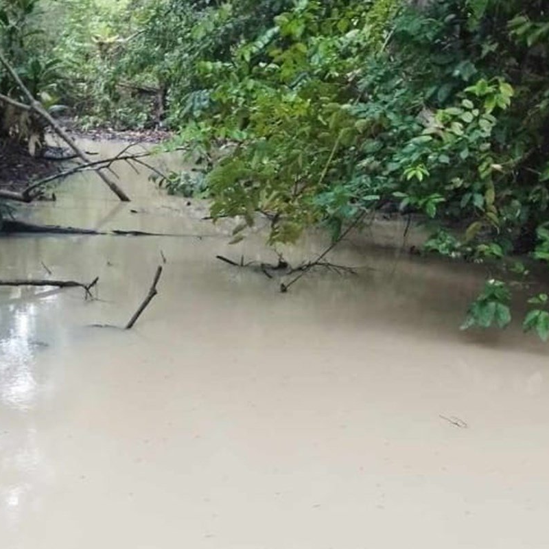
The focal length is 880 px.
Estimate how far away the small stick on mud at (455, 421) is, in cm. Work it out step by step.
Edges: (439, 415), (468, 426)
Actual size ~ 13.5 cm
Size in pixels = sqrt((468 - 439)**2 + (426 - 415)**2) = 31 px
Depth = focal length * actual size / size in pixels = 880 * 13.5 / 31 = 383.2 cm
